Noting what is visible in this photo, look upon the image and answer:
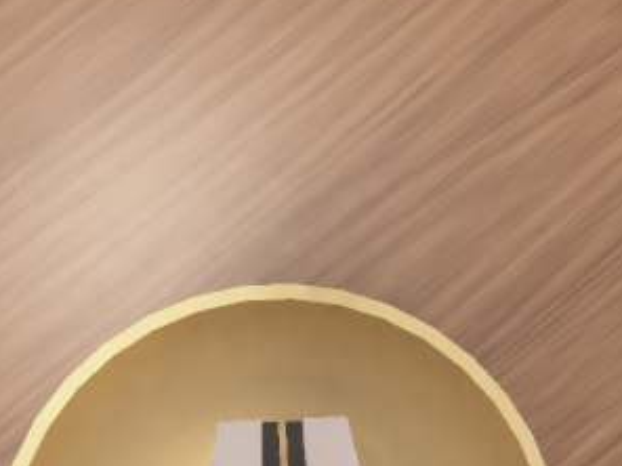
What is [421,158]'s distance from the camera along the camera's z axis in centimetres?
23.7

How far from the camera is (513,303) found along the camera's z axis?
0.237 metres

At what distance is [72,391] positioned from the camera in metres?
0.200

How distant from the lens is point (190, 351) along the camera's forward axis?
0.706ft

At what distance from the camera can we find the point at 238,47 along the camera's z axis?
23.4cm

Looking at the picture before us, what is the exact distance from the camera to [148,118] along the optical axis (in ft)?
0.761

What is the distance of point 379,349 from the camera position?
217 mm

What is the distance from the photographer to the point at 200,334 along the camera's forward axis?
21.3 centimetres

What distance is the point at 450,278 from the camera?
0.236 metres
